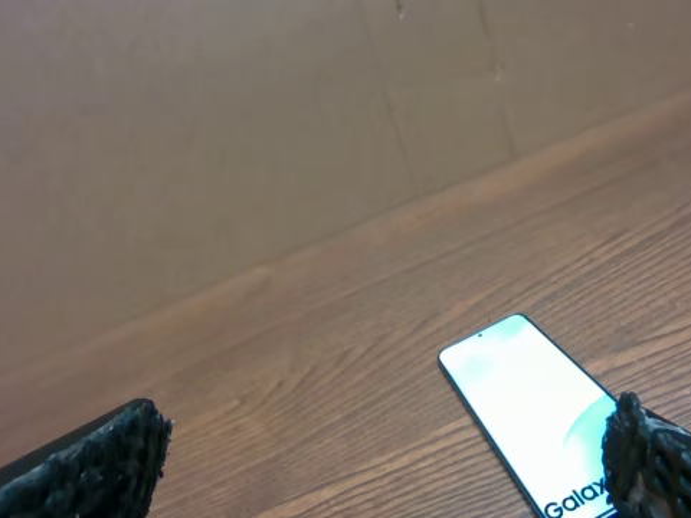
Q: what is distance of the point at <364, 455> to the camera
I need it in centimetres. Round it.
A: 31
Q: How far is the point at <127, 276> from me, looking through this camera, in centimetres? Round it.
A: 62
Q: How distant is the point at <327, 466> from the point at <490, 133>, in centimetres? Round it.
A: 48
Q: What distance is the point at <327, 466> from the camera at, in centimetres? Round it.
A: 31
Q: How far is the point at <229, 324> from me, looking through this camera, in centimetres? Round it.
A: 53
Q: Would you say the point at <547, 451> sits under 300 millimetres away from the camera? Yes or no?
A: Yes.
